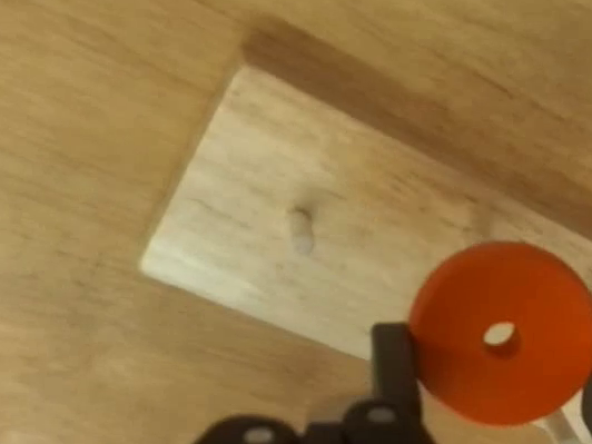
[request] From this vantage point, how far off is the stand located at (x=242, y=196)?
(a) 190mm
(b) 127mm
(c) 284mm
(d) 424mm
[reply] a
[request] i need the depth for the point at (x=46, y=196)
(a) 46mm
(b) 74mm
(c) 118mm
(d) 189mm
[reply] d
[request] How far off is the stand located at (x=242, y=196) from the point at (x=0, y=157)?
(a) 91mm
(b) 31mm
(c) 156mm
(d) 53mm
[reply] d
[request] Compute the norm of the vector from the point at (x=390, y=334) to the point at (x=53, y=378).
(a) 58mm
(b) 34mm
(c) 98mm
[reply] c
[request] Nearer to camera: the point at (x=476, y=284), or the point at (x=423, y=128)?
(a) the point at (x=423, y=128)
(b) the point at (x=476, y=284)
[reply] b
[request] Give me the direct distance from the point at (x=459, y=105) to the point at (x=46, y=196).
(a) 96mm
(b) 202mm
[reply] a
